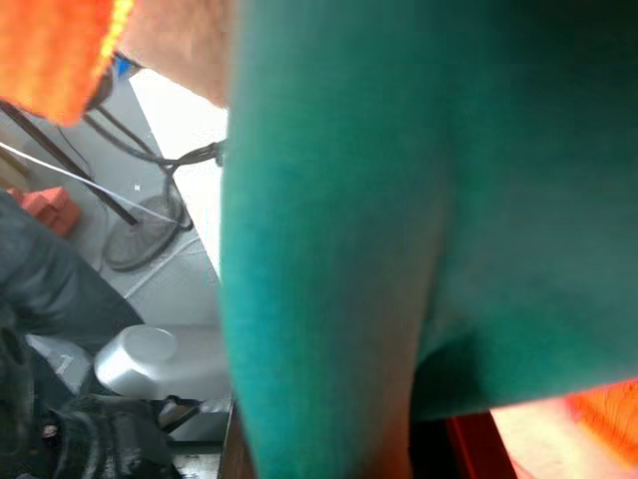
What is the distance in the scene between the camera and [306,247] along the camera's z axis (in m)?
0.049

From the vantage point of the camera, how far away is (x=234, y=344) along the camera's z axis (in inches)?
2.07

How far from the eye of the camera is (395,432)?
6.0 centimetres

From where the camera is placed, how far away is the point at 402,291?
5.5cm

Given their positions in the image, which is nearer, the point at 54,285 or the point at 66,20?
the point at 66,20

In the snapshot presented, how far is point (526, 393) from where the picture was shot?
0.065m

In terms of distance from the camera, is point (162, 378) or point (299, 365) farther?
point (162, 378)

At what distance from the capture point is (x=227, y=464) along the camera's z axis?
6.0 cm

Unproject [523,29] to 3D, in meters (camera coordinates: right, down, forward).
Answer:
(0.029, -0.029, 0.054)

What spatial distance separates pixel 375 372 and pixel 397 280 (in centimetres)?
1.3

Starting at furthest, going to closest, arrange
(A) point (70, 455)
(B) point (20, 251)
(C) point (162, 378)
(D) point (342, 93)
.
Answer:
(B) point (20, 251), (C) point (162, 378), (A) point (70, 455), (D) point (342, 93)

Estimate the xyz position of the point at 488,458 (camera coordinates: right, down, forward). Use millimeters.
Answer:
(28, 35, 62)

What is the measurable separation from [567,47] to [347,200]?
0.039m

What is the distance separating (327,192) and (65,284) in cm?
79.9

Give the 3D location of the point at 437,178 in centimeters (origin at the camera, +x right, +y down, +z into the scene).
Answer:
(1.6, -0.8, 5.2)

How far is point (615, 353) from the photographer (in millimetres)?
61

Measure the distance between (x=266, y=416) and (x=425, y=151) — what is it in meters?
0.042

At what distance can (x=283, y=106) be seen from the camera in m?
0.052

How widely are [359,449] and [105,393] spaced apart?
16.38 inches

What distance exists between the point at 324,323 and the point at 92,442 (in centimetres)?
34.4

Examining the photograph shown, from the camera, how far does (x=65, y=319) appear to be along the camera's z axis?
715 mm

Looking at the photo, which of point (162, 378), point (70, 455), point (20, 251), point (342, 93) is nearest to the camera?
point (342, 93)

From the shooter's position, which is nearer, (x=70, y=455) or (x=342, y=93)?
(x=342, y=93)
